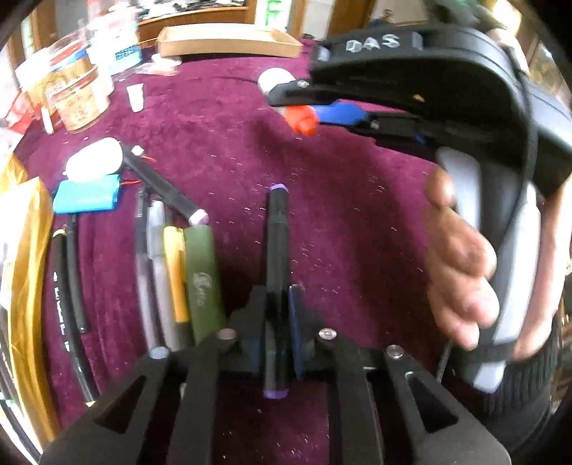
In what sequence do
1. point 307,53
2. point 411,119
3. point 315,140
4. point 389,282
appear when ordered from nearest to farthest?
point 411,119 < point 389,282 < point 315,140 < point 307,53

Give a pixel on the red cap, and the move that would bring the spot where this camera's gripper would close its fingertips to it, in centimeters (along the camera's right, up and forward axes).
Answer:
[304,119], offset (1.9, 11.2, 0.1)

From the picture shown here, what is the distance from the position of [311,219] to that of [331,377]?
0.123m

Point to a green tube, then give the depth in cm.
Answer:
[203, 279], 12.5 cm

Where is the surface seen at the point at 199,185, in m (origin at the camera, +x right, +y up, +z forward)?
(-0.063, 0.041, 0.172)

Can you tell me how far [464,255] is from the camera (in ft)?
0.209

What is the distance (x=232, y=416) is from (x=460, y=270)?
0.463 ft

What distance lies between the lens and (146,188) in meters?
0.154

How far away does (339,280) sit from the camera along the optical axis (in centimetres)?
14.7

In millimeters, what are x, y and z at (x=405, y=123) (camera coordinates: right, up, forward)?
(88, 76, 116)

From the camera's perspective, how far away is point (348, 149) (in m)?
0.220

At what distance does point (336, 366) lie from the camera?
61 mm

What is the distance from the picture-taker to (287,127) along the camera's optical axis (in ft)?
0.737

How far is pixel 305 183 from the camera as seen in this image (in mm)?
186

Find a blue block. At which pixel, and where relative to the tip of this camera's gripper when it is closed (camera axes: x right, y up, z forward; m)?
(87, 197), offset (-0.155, 0.066, 0.000)

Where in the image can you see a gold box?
(25, 286)

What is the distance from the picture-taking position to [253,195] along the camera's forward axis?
0.567ft

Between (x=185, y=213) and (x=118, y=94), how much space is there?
12.55 inches

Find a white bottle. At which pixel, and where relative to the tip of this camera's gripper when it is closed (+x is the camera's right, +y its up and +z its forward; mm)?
(95, 161), offset (-157, 99, 6)

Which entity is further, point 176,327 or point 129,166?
point 129,166

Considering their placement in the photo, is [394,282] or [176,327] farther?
[394,282]

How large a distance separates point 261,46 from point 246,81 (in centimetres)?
15.7
